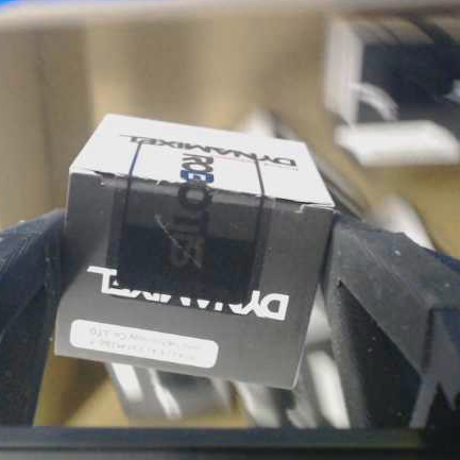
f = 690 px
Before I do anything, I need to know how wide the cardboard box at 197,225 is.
approx. 5.4 cm
